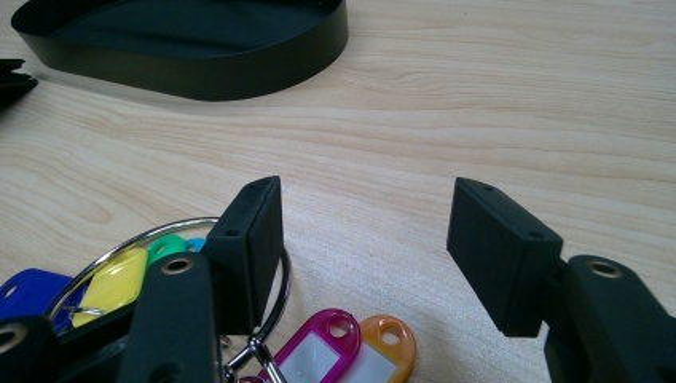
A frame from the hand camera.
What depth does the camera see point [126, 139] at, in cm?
The camera is 20.5cm from point [126, 139].
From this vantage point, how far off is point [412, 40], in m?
Around 0.248m.
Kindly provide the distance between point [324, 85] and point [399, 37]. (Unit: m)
Around 0.076m, point to point.
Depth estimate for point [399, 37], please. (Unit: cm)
About 25.2cm from the camera.
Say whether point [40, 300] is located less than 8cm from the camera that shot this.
no
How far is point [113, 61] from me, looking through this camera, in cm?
It's roughly 23.2cm from the lens.
